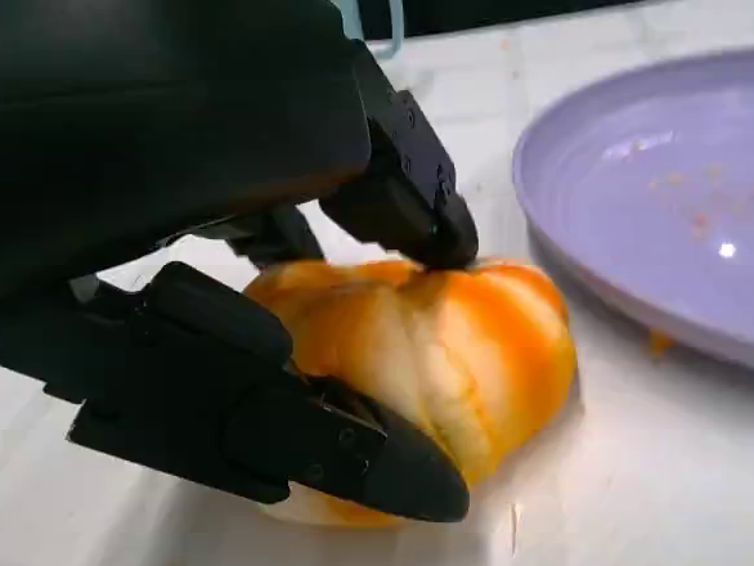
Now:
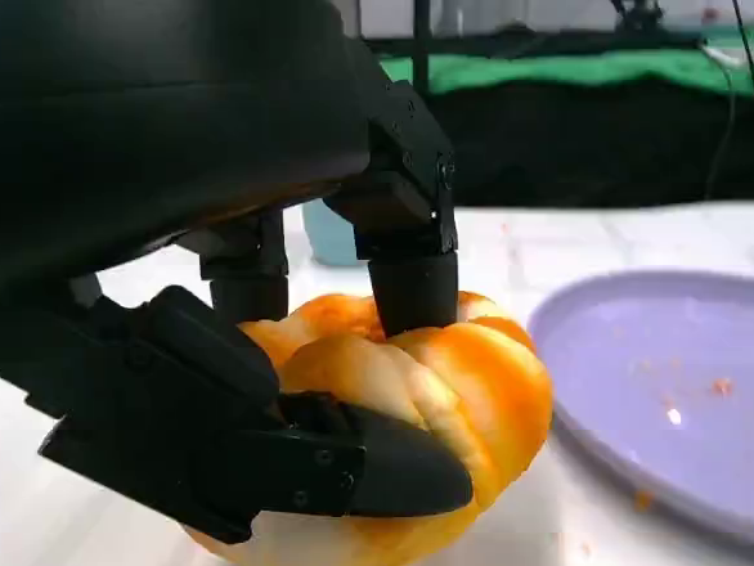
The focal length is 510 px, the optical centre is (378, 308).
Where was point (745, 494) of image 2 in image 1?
out of view
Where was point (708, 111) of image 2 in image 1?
out of view
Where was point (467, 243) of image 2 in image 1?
[460, 71]
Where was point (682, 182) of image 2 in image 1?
out of view
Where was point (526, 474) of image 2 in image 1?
hidden
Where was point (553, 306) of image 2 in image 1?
[553, 121]
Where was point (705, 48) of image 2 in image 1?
out of view
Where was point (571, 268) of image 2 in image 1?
[587, 78]
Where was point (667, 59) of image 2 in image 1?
out of view
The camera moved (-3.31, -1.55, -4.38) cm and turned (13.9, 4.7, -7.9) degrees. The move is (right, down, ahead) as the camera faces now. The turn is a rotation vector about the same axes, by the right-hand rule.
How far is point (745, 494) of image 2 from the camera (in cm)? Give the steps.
Same point in image 1: out of view, so can't triangulate
Depth by eye: about 19.1 cm
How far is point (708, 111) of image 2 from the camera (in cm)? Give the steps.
Same point in image 1: out of view, so can't triangulate
Depth by eye: about 72.4 cm
